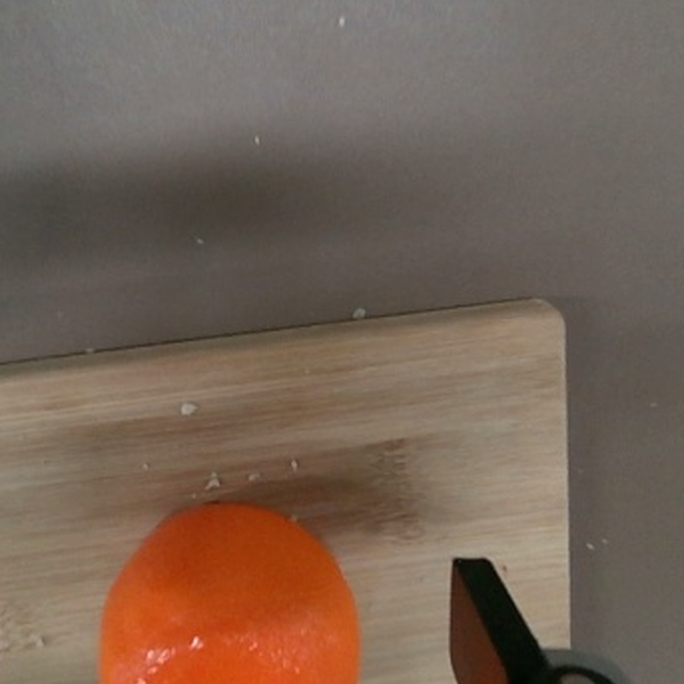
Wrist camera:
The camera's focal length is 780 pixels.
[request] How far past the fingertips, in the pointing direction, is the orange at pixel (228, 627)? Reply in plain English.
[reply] In the gripper's forward direction, the gap from the tips to the orange at pixel (228, 627) measures 0.9 inches.
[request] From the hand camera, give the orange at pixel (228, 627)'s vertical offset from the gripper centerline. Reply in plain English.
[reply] The up/down offset of the orange at pixel (228, 627) from the tool axis, in the tool frame, is 0.9 inches down.
